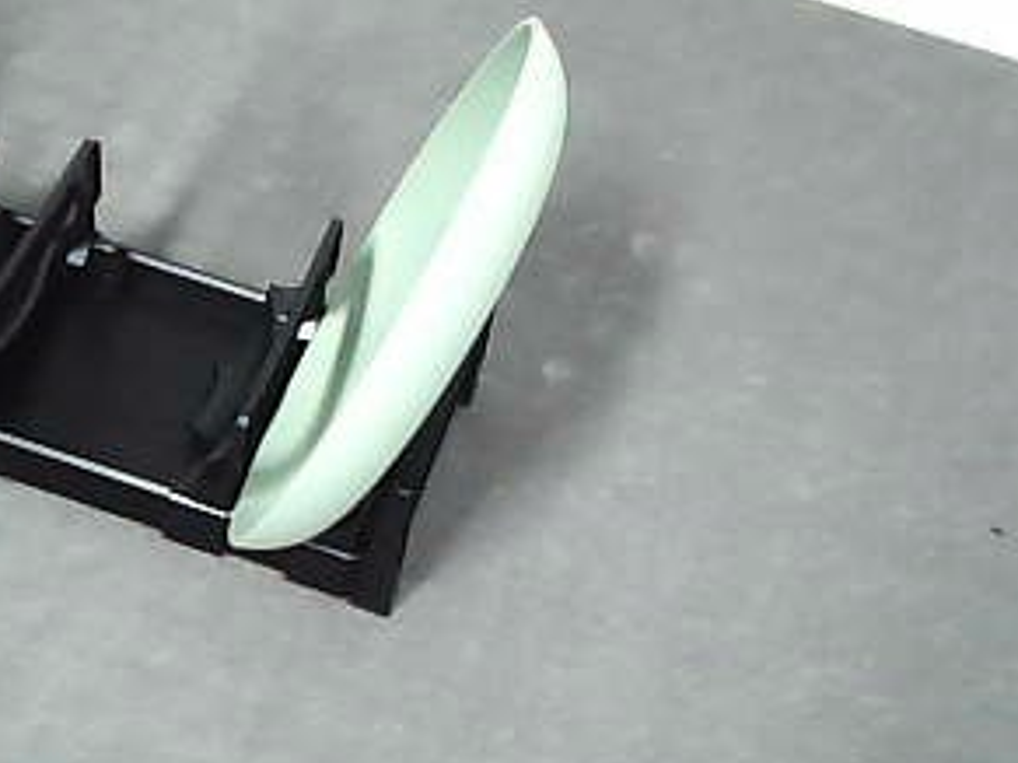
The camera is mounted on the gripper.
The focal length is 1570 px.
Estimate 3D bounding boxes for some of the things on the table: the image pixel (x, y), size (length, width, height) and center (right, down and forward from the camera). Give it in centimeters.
- white plate: [400, 323]; [14.4, 6.5, 19.9]; [-3.9, -0.3, 52.2] cm

